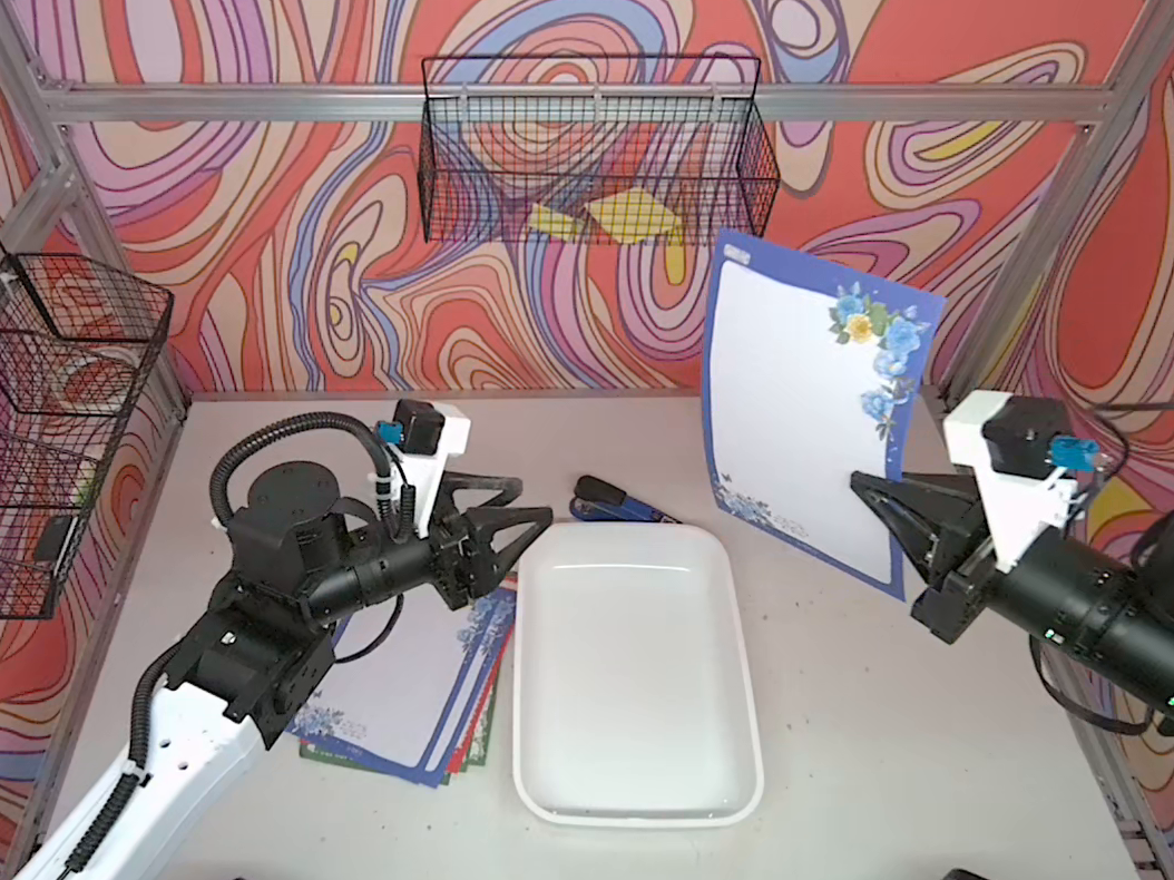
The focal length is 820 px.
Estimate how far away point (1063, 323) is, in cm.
104.7
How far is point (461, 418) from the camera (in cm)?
57.2
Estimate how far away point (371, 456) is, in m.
0.543
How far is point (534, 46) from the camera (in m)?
0.895
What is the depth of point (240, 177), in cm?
99.9
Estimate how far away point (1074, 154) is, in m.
0.970
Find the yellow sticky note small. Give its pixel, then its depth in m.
(564, 228), 0.851 m
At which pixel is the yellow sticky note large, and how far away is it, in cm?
(632, 216), 92.5 cm
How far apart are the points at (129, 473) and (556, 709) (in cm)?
68.7
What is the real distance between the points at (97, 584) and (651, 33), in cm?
94.4
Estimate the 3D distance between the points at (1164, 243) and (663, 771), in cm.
77.0
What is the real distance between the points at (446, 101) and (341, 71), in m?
0.127
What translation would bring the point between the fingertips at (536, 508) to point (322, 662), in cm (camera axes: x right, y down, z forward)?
-14.3, 9.8, -10.6
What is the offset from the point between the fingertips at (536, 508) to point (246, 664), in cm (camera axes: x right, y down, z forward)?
-18.2, 9.2, -13.9
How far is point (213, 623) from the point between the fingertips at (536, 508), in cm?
25.1
